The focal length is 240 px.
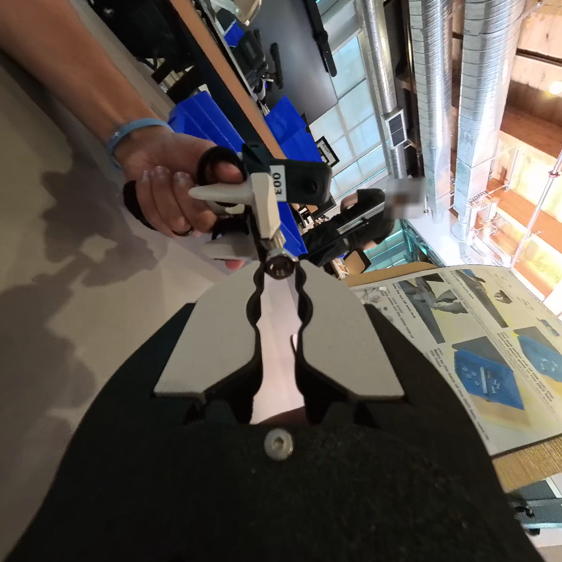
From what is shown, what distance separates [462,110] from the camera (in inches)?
111.73

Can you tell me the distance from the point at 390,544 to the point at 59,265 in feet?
0.759

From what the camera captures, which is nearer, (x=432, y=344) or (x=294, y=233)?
(x=432, y=344)

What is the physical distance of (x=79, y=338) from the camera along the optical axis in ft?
0.529

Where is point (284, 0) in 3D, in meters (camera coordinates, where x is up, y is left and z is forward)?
(3.159, -0.041, 2.655)

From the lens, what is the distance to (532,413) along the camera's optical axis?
12.82 inches

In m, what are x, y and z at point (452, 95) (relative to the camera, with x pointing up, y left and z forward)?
(2.641, -2.453, 3.363)

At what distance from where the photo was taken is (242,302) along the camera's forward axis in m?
0.094

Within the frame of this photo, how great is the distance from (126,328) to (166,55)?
0.858 meters

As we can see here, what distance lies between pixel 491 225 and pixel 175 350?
549.7 cm

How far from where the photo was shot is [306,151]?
0.825 meters

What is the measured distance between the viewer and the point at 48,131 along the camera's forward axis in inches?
8.70

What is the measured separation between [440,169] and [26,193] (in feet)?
16.980

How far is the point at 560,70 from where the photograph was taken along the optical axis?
2313mm

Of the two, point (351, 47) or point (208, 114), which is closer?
point (208, 114)

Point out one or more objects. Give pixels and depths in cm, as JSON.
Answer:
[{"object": "nut", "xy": [278, 253], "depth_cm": 13.3}, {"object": "printed sheet", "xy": [456, 349], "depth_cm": 37.6}]

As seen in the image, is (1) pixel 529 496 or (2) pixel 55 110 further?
(1) pixel 529 496

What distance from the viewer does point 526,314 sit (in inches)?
17.19
